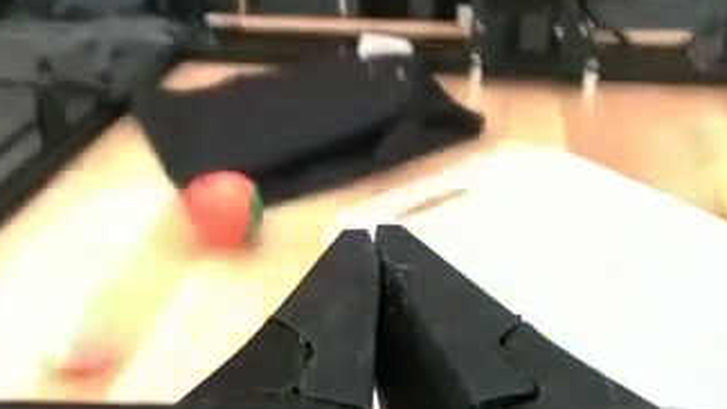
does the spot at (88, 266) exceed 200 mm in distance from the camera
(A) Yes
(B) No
A
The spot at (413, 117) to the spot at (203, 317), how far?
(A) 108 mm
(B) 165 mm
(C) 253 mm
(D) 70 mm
C
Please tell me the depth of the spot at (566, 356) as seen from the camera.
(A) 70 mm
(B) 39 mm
A
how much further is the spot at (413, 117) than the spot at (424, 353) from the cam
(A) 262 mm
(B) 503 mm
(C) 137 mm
B
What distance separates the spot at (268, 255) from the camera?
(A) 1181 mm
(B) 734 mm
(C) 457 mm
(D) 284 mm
C
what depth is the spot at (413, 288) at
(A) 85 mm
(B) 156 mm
A
